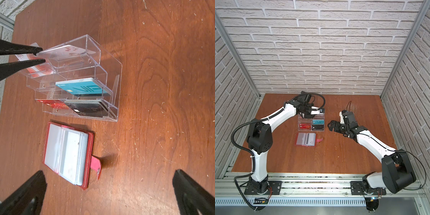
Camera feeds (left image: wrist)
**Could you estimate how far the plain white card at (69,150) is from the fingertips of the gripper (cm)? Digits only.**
20.1

